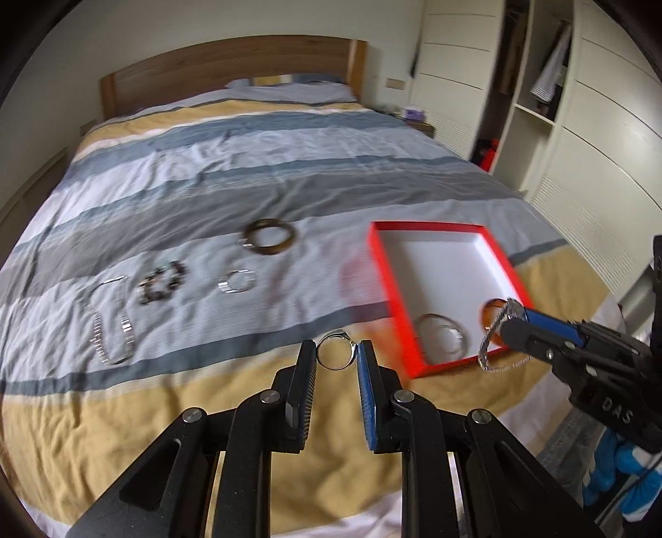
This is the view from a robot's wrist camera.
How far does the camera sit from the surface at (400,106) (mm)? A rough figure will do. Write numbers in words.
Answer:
one thousand seven hundred twenty millimetres
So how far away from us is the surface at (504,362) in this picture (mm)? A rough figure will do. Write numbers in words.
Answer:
two hundred fifty-three millimetres
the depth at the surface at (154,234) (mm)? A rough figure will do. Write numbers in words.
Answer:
three hundred forty millimetres
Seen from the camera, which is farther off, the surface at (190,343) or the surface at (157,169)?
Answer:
the surface at (157,169)
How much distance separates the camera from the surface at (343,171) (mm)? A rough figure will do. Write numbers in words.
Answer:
five hundred forty millimetres
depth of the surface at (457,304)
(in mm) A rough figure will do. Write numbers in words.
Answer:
three hundred twelve millimetres
